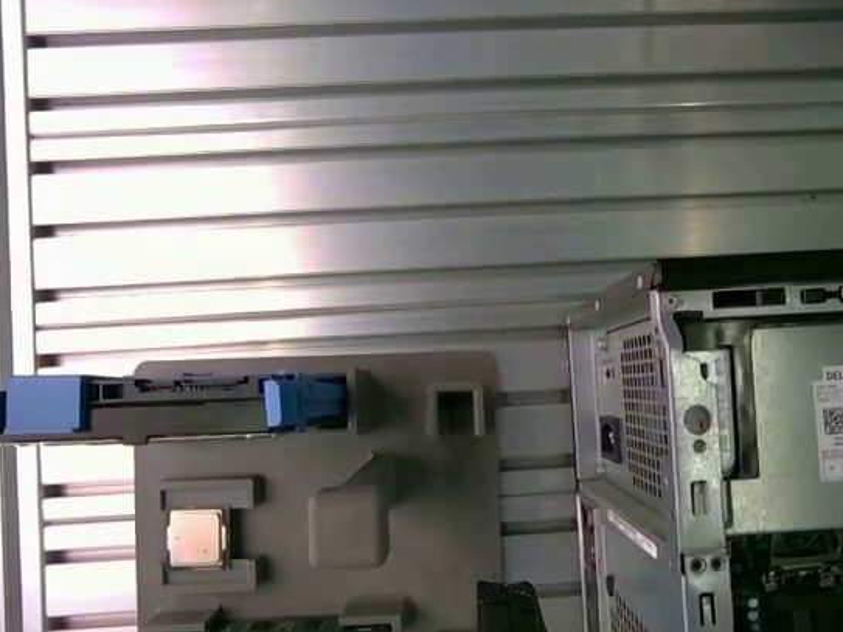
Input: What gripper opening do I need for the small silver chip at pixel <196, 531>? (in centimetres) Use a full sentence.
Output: The small silver chip at pixel <196, 531> measures 3.4 centimetres across.
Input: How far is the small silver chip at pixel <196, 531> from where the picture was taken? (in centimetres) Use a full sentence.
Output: In camera coordinates, the small silver chip at pixel <196, 531> has a depth of 35.0 centimetres.
